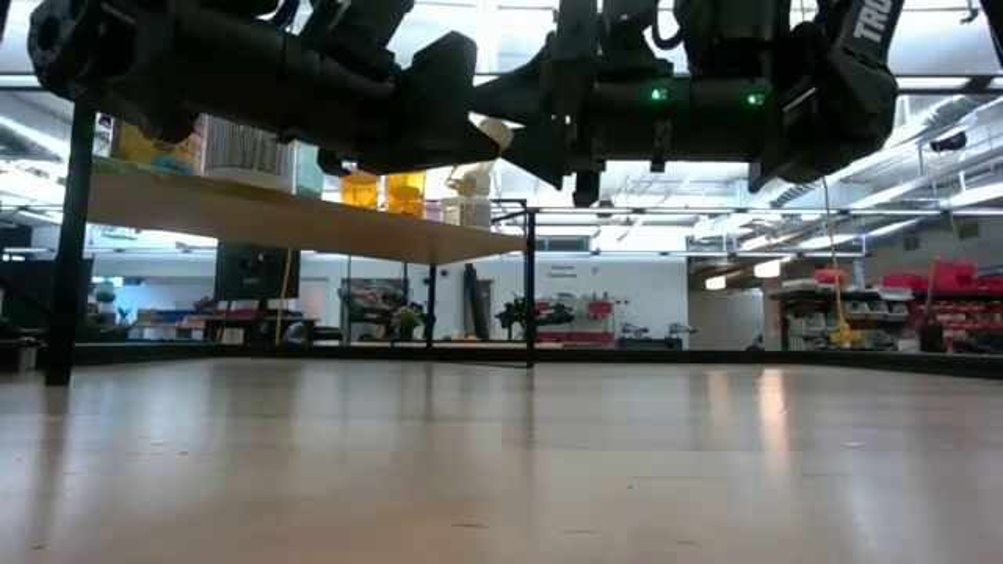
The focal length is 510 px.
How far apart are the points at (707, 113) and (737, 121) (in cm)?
1.9
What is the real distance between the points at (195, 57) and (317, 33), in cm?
6.5
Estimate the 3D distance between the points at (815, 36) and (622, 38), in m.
0.12
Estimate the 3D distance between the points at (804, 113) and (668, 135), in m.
0.09
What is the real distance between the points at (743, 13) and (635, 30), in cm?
6.7
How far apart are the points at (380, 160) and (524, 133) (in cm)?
11.7
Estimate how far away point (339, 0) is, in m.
0.33
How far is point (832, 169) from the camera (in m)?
0.35
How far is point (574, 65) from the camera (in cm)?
27.6
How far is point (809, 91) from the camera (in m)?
0.34
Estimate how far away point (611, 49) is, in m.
0.35
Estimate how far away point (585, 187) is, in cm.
41.3
